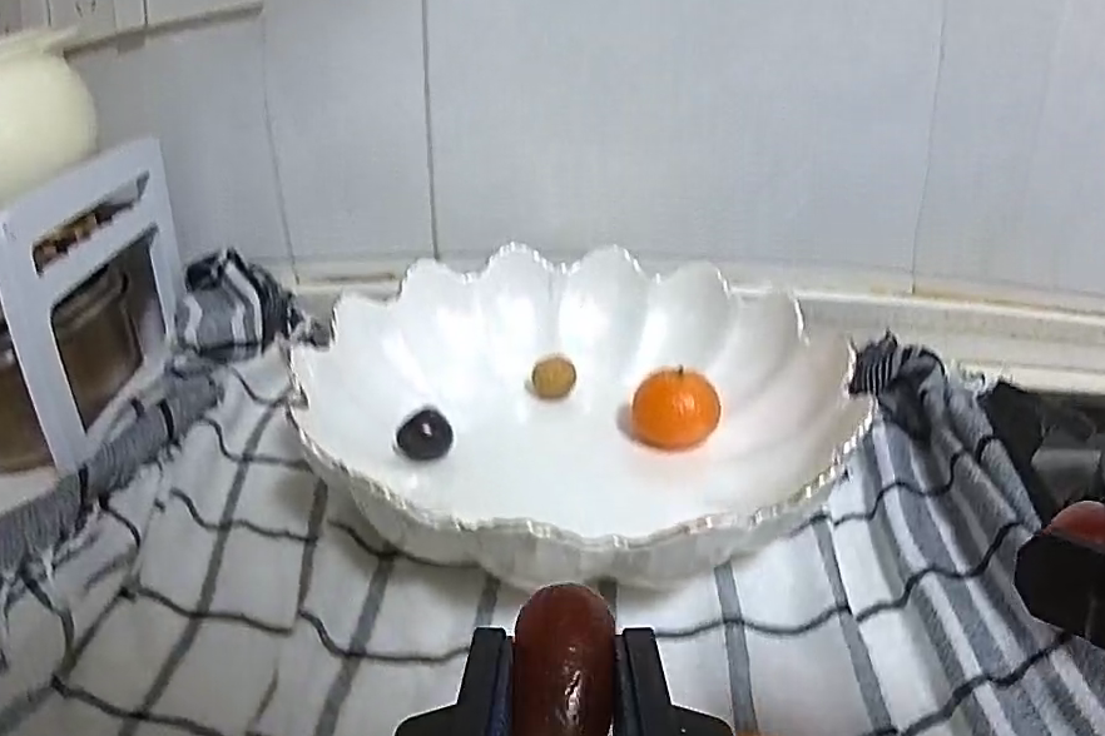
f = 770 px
- the orange at x=678, y=408 aperture needed (meters): 0.046
- range to the orange at x=678, y=408 (meters): 0.397
- camera range to the scalloped bowl (meters): 0.382
